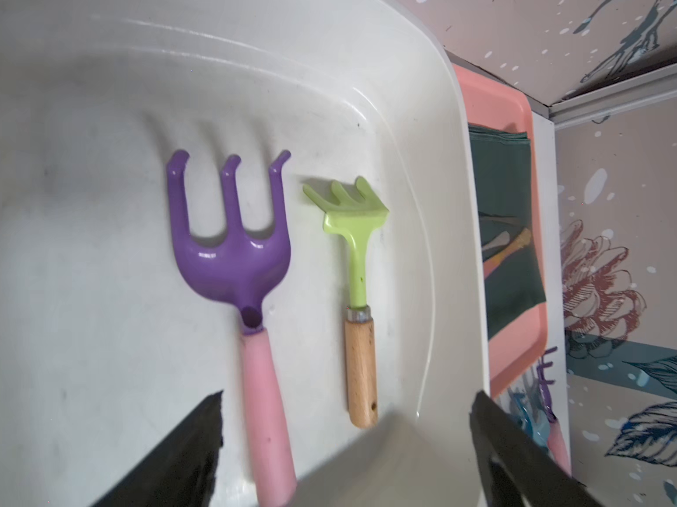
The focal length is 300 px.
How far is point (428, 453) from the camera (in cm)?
25.4
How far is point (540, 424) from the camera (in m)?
0.46
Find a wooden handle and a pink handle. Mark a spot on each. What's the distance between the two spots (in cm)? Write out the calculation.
Wooden handle: pixel (362, 391), depth: about 22.7 cm
Pink handle: pixel (271, 462), depth: about 18.2 cm
Gap across the image: about 6.1 cm
Depth gap = 22.7 - 18.2 = 4.5 cm
Straight-line distance = sqrt(gap across the image^2 + depth gap^2) = sqrt(6.1^2 + 4.5^2) = 7.6 cm
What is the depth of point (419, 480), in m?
0.24
